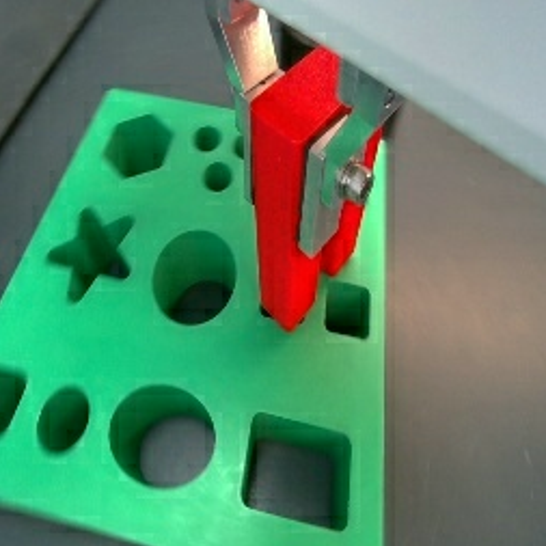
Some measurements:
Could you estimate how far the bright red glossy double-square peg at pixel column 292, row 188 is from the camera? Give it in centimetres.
It's 12.5 cm away.

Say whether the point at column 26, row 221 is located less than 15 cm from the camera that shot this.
nope

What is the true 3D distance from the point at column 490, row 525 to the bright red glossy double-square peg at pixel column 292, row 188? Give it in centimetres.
Approximately 20.5 cm.

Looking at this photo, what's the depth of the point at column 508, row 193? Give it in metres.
It's 0.316 m away.

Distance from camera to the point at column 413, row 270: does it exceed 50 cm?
nope

